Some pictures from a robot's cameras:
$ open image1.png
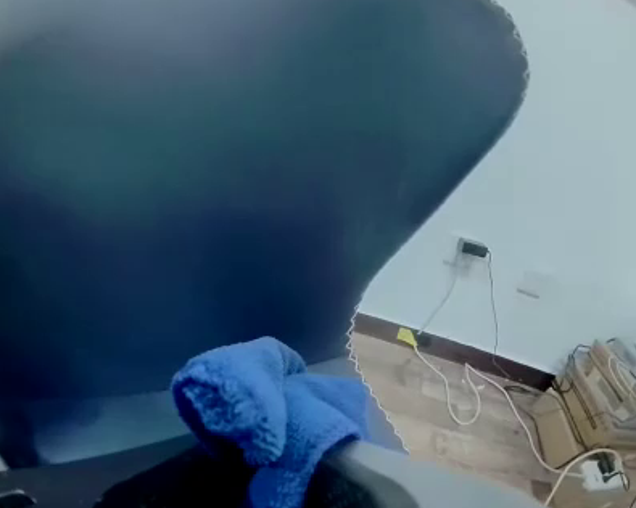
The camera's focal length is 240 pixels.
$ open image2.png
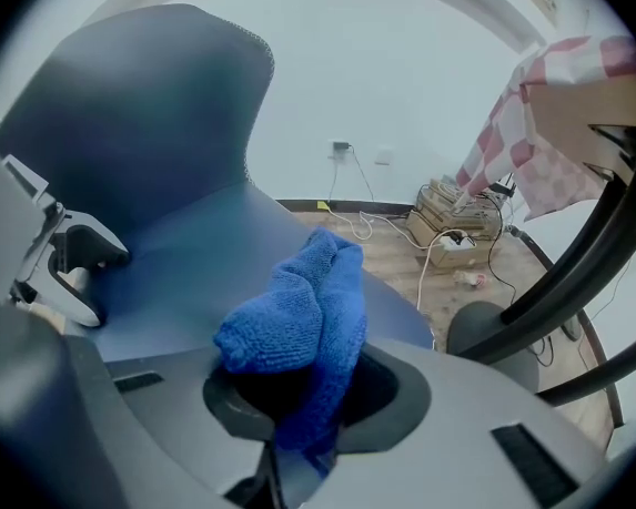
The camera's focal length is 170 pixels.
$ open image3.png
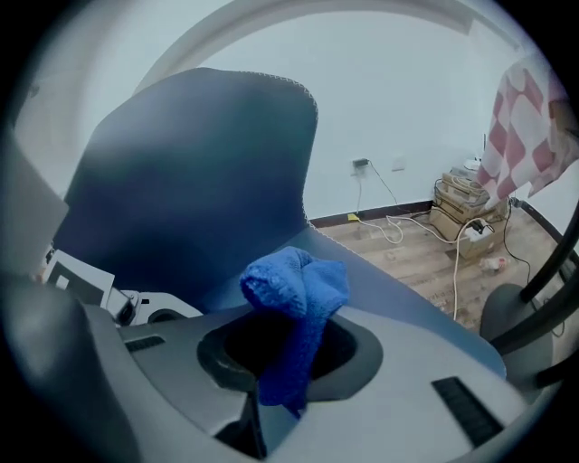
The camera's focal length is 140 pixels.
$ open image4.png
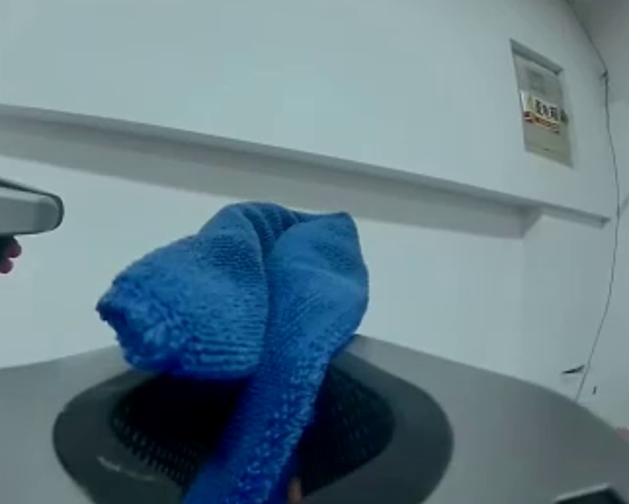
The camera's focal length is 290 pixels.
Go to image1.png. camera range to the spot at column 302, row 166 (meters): 0.101
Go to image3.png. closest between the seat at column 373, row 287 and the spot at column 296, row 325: spot at column 296, row 325
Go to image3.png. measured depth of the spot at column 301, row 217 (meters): 0.269
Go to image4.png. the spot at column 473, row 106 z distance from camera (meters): 0.992
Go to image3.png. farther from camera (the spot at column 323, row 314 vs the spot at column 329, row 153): spot at column 329, row 153
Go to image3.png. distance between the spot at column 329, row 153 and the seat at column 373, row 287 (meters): 0.753
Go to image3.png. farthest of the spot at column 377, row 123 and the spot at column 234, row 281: spot at column 377, row 123
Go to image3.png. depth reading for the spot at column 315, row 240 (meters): 0.249
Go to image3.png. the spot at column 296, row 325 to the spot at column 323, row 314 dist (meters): 0.018
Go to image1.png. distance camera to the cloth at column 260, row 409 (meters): 0.067
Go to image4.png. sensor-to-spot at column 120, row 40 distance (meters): 0.600
